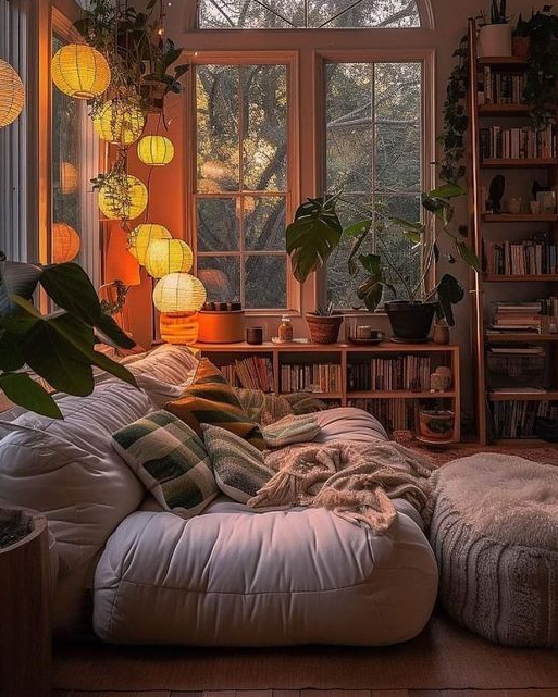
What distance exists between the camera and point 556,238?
5.60 m

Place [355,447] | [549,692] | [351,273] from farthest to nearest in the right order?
[351,273] > [355,447] > [549,692]

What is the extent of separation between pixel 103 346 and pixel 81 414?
6.01ft

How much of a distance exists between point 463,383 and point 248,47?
2.72 m

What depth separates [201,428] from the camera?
333 centimetres

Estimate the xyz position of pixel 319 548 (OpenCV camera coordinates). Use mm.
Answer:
(117, 583, 2478)

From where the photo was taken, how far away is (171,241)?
5.15 metres

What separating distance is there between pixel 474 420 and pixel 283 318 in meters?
1.46

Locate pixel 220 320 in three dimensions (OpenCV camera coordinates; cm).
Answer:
(-38, -18, 549)

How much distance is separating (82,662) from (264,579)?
0.58 meters

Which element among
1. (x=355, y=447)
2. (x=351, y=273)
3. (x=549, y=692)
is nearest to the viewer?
(x=549, y=692)

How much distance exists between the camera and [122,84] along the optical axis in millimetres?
4828

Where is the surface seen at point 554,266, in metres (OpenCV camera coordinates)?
(1.80, -0.53, 5.56)

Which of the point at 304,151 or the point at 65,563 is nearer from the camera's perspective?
the point at 65,563

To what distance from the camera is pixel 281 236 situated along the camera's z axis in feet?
19.5

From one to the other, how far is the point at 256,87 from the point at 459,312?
82.5 inches

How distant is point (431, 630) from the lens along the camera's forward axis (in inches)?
103

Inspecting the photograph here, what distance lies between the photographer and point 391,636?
2.46 metres

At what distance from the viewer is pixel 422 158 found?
5.87m

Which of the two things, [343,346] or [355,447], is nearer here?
[355,447]

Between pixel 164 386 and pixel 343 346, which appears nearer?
pixel 164 386

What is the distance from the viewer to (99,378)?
352 cm

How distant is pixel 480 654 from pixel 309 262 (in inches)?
123
